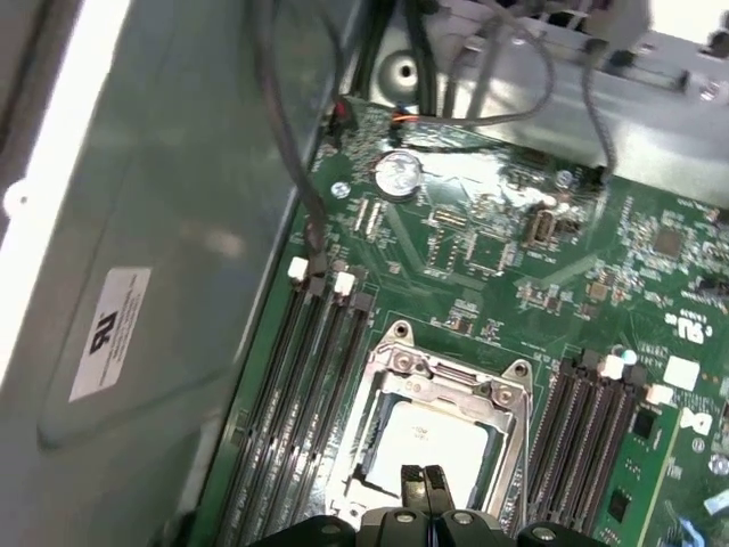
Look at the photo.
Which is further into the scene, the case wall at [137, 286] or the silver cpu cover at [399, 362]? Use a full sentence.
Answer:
Looking at the case wall at [137, 286] and the silver cpu cover at [399, 362], the one further back is the silver cpu cover.
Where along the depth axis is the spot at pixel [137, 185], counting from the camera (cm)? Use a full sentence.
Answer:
The camera depth at the spot at pixel [137, 185] is 9.3 centimeters.
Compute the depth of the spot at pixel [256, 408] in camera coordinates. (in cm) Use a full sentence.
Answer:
The spot at pixel [256, 408] is at a depth of 20.4 centimeters.
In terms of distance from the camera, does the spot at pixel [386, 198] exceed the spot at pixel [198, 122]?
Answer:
Yes
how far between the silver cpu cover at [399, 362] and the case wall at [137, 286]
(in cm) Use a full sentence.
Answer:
Going straight from the silver cpu cover at [399, 362] to the case wall at [137, 286] covers 12.0 centimeters.
